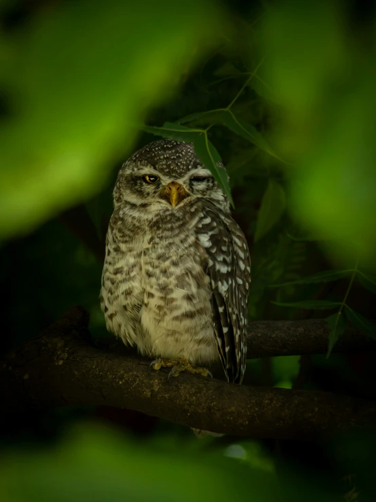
Edge to edge, how wide is the owl at (176,264), in cm? Use a full sentence.
A gripper closing on the owl at (176,264) needs an opening of about 10.4 cm.
i need the depth for the owl at (176,264)
[cm] Use a full sentence.
The depth of the owl at (176,264) is 60.9 cm.
